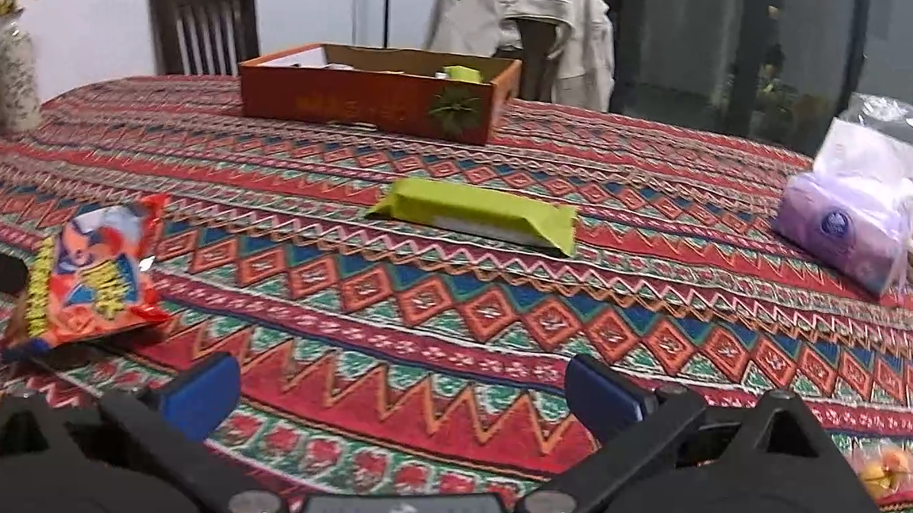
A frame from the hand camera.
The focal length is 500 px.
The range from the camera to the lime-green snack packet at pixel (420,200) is 36.1 cm.
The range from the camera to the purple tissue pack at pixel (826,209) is 32.5 cm.
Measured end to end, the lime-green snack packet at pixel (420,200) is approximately 14.0 cm.
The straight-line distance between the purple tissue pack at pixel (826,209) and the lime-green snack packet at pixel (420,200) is 35.9 cm.
